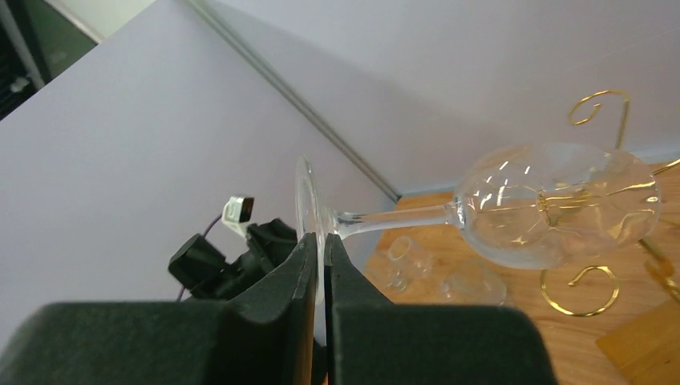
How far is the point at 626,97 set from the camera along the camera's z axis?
1.946ft

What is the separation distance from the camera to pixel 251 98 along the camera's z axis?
1008mm

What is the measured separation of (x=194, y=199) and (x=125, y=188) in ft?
0.518

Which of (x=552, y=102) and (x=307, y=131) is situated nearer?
(x=552, y=102)

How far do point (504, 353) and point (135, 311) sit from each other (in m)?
0.034

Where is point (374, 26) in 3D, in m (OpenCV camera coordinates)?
(0.083, -0.355, 0.745)

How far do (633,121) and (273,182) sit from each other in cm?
83.7

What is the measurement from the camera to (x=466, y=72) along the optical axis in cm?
72.2

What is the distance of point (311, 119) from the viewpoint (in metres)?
1.097

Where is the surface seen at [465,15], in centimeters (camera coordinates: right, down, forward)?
(23.7, -32.2, 63.0)

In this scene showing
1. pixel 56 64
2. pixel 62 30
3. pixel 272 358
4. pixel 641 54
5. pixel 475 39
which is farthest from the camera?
pixel 56 64

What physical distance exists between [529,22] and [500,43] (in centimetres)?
6.1

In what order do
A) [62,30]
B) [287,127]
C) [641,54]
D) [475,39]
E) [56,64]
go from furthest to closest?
[56,64], [62,30], [287,127], [475,39], [641,54]

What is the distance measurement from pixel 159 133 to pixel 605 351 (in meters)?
0.991

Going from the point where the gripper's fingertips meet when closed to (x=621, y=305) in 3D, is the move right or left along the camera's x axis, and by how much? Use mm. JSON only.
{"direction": "right", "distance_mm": 448}

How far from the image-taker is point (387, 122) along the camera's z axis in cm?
96.5

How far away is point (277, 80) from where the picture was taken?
1.037 meters

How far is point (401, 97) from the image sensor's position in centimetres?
86.7

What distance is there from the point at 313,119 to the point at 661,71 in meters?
0.810

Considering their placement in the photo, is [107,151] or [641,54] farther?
[107,151]

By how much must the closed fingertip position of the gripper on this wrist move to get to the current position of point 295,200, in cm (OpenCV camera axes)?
(-12.0, 1.2, 90.4)

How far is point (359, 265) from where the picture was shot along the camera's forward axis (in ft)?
3.693

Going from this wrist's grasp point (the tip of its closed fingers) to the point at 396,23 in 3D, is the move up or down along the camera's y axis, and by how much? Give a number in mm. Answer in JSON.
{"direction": "up", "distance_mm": 365}

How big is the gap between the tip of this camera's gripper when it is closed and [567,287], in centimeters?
63.4

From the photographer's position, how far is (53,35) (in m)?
2.101

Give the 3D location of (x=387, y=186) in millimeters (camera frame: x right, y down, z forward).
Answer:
(180, -14, 1226)

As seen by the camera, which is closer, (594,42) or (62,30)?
(594,42)
